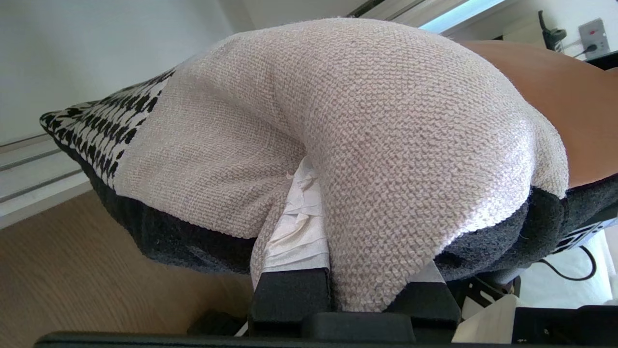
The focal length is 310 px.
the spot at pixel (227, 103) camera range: 0.14 m
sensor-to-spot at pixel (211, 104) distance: 0.14 m
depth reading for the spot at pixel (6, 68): 0.38 m
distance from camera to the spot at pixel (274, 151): 0.12 m
